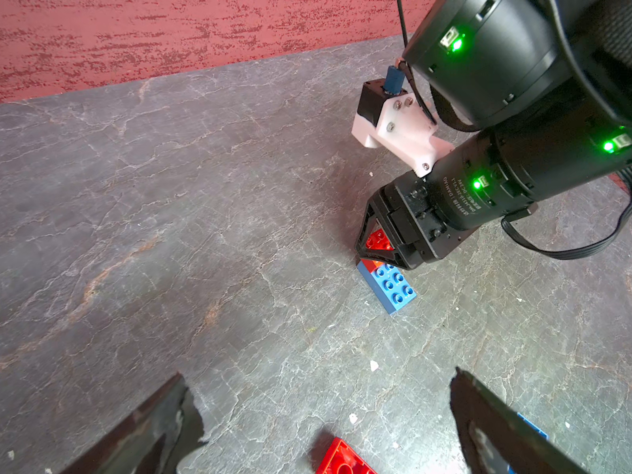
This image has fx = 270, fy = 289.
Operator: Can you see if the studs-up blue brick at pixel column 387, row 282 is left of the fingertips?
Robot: Nope
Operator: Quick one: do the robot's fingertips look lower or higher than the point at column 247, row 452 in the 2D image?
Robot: Higher
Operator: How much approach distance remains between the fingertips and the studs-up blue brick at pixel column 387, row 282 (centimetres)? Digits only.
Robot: 17.5
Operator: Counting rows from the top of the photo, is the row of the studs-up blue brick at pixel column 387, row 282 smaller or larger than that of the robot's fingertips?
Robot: Smaller
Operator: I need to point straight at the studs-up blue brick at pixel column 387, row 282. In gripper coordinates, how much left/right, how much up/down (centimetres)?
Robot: 7.3 right / 8.6 down
